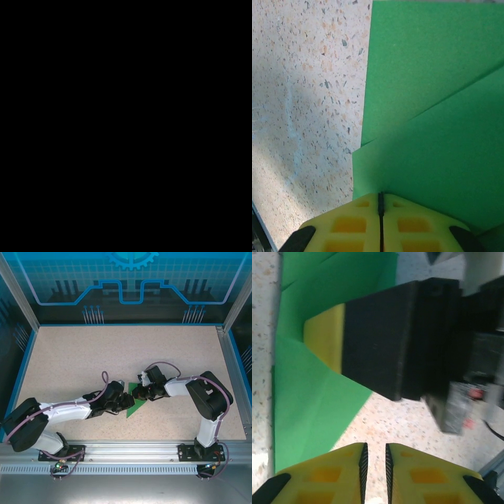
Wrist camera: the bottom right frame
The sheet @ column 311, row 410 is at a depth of 13.8 cm.
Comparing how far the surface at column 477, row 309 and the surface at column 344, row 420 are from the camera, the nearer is the surface at column 477, row 309.
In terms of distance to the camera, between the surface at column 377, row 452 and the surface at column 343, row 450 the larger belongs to the surface at column 377, row 452.
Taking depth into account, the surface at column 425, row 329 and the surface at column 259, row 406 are 10.1 cm apart.
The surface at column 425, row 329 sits 9.9 cm from the camera.
